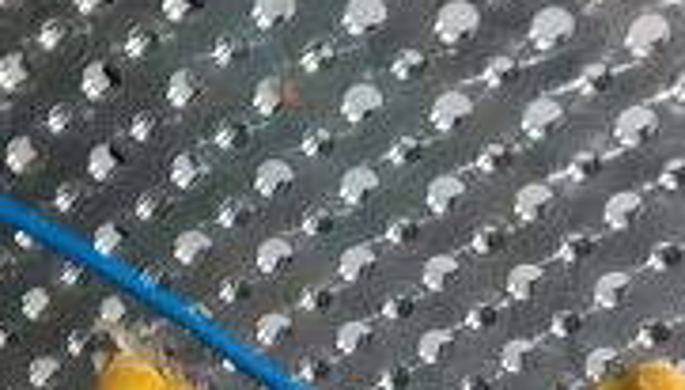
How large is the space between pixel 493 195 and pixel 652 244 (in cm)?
3.7

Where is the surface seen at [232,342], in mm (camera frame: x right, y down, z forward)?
(-27, 36, 279)

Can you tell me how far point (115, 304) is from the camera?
283 mm

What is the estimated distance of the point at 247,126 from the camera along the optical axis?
25.9 cm

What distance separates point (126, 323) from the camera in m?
0.285

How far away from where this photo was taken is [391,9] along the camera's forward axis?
0.244 m

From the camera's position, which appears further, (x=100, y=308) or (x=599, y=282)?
(x=100, y=308)

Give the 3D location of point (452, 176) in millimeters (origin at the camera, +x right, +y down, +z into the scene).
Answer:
(25, -4, 256)

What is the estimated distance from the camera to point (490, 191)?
256 millimetres

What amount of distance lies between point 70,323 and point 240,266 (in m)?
0.049

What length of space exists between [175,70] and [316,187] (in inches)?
1.62

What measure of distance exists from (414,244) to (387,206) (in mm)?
11

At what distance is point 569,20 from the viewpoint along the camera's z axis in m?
0.238

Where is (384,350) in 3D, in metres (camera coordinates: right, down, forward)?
(0.010, 0.038, 0.275)

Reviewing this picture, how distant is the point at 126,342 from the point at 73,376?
1.9cm

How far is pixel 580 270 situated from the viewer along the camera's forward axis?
0.848 feet

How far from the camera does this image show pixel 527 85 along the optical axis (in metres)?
0.245

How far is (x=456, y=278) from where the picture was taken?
0.869ft

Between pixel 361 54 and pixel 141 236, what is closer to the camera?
pixel 361 54

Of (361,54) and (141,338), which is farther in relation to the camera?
(141,338)

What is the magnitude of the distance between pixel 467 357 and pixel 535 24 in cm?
8.2
